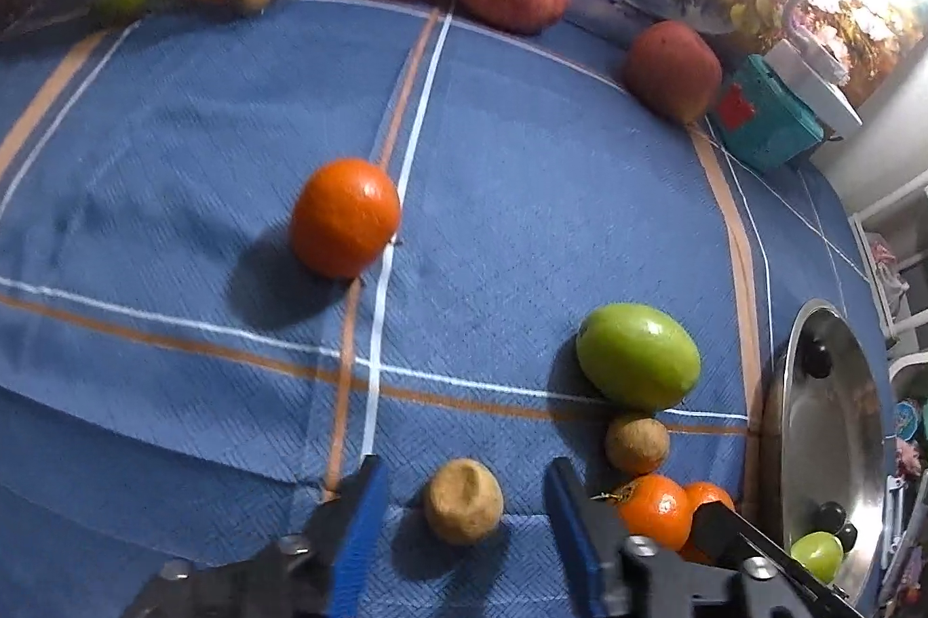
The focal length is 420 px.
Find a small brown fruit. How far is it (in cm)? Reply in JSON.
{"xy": [464, 501], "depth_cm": 11.4}
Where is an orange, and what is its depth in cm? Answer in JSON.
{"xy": [347, 213], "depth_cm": 11.1}
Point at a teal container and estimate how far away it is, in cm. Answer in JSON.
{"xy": [762, 121], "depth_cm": 23.4}
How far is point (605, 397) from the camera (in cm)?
15.9
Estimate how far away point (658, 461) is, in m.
0.138
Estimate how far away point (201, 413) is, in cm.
11.2
